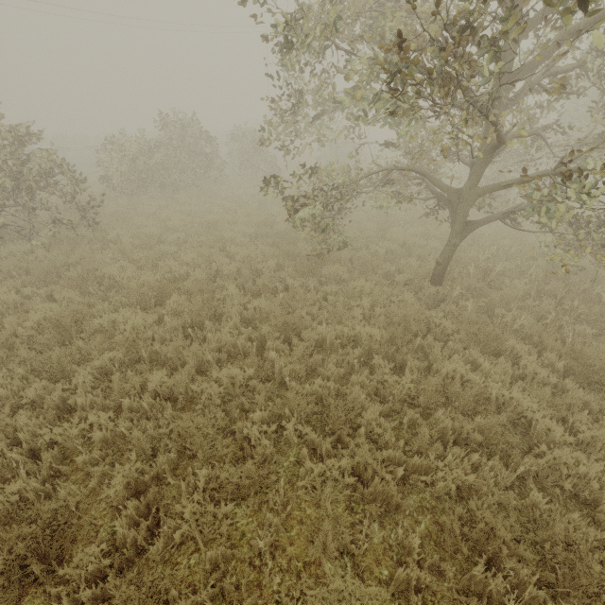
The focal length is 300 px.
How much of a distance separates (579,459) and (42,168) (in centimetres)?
1293

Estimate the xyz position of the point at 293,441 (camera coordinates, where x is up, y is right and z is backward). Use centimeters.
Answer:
(-190, -12, -412)

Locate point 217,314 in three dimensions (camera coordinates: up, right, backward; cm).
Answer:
(-26, -187, -670)

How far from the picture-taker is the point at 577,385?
4703 mm

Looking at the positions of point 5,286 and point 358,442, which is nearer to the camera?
point 358,442

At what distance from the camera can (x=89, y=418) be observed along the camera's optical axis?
3881 millimetres

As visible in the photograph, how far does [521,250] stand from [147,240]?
11.3 m

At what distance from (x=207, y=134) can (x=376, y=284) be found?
514 inches

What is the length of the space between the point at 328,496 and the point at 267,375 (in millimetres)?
2156

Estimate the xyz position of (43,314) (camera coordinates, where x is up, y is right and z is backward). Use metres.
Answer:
(-0.22, -4.77, -5.56)

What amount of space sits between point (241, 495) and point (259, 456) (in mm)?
460

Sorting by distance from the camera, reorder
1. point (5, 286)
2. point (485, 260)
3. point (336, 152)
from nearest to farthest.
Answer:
point (5, 286)
point (485, 260)
point (336, 152)

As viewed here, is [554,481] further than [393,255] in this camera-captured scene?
No

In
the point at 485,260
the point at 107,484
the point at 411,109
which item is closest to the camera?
the point at 107,484

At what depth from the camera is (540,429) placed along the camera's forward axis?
13.1 feet

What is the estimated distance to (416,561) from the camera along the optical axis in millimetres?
2797

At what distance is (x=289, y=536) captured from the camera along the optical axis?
321cm

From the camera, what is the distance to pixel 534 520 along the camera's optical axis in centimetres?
339

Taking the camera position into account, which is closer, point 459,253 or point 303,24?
point 303,24

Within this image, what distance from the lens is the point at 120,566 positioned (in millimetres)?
2930

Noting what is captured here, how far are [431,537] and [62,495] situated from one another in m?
3.83

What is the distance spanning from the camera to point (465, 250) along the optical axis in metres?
9.08

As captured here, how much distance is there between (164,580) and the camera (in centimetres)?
278
